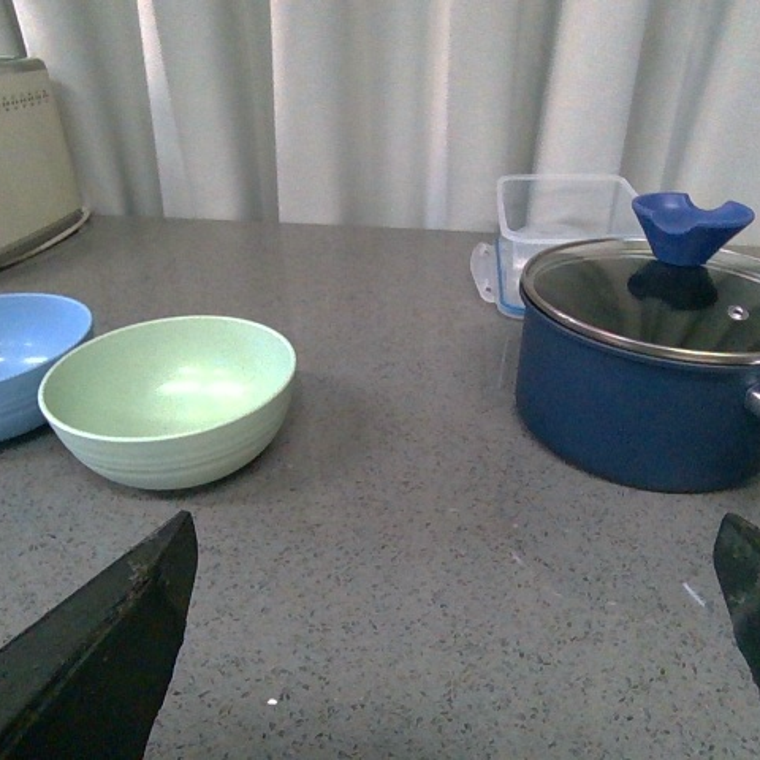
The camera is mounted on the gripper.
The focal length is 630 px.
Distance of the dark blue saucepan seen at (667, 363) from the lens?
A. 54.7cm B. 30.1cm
B
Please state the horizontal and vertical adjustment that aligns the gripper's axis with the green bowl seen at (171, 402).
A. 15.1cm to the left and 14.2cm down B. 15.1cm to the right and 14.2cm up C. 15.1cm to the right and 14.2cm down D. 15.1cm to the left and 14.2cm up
A
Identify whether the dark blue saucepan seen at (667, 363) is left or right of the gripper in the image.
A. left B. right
B
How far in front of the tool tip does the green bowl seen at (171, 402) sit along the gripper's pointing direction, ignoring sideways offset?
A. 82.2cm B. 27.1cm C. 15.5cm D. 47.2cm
B
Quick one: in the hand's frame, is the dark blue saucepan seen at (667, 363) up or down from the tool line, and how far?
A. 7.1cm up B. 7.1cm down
B
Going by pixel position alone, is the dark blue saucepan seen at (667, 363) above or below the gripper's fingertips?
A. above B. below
A
